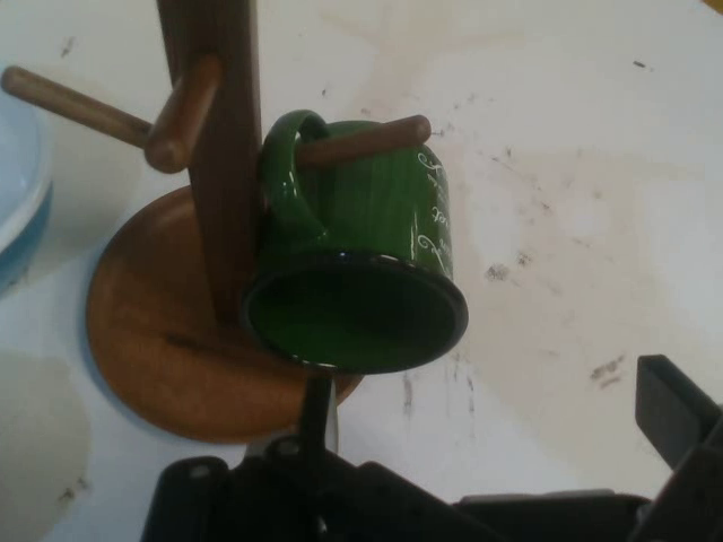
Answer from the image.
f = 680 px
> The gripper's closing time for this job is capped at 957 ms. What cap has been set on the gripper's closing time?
The gripper's closing time is capped at 957 ms.
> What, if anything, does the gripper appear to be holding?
Nothing appears to be held
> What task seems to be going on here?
Hanging a mug on a rack or taking it off
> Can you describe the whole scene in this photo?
A green mug with a dark rim and white lettering hangs by its handle from a peg on a wooden stand with a round base. The stand is on a scuffed, stained white surface, with part of a blue and white item at the left edge. Black gripper parts show along the bottom of the view.
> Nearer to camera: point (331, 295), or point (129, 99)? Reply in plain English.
Looking at point (331, 295) and point (129, 99), what sits nearer the lens is point (331, 295).
